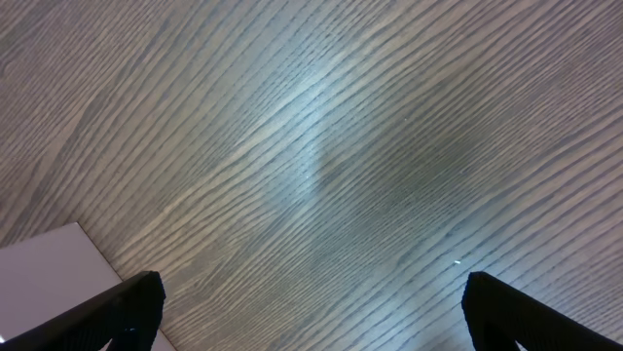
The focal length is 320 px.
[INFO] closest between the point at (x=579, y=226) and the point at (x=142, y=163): point at (x=579, y=226)
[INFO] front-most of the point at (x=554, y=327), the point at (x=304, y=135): point at (x=554, y=327)
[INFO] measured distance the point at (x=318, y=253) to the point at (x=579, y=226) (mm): 210
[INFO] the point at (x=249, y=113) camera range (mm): 271
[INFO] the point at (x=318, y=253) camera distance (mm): 282
